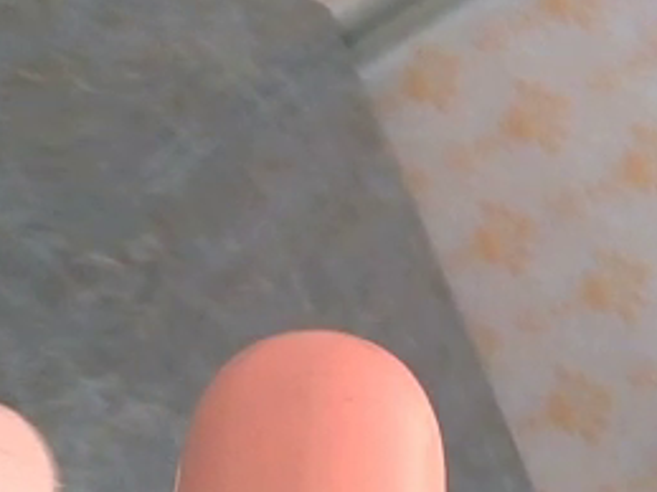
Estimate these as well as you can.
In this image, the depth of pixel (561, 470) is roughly 75.8cm.
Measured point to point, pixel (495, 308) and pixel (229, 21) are 31.3cm apart.
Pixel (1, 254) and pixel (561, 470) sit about 52.4cm from each other.
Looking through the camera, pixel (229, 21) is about 62.3cm away.
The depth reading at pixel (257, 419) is 7.0cm.
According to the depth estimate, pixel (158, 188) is 46.9cm from the camera.
